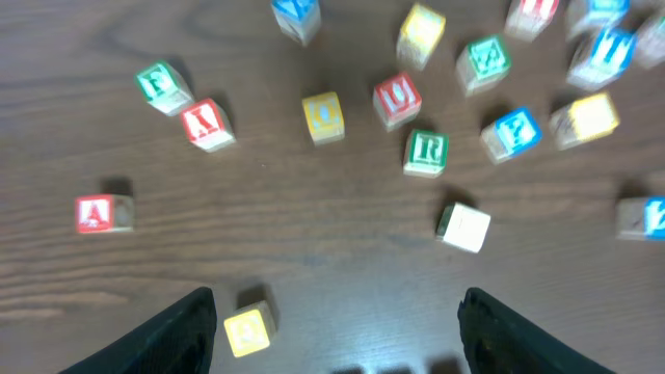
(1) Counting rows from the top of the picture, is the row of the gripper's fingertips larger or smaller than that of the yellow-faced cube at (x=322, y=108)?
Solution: larger
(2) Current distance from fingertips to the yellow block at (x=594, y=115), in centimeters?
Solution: 28.9
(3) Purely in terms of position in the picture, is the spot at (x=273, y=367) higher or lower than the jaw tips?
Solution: lower
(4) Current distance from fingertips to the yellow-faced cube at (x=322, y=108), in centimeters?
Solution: 20.9
